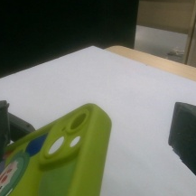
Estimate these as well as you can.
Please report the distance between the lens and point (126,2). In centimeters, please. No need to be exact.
126 cm.
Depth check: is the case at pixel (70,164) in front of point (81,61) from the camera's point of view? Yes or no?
Yes.
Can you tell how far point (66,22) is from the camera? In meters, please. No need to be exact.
1.03 m.
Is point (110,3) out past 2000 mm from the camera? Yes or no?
No.
